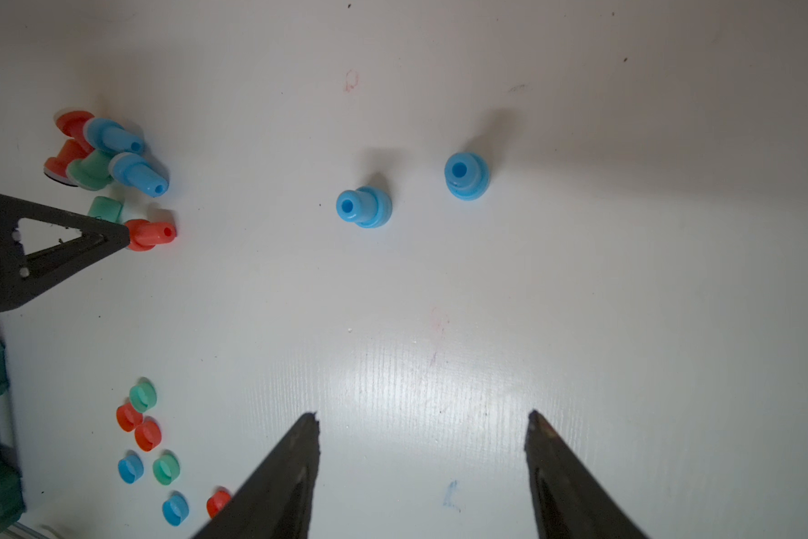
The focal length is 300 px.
If the two vertical halves of the frame changed places, would the blue cap at pixel (131,464) be found to the left of the centre line?
No
Suppose the blue cap at pixel (131,464) gets bumped rightward in the photo. Does that move it toward the centre?
Yes
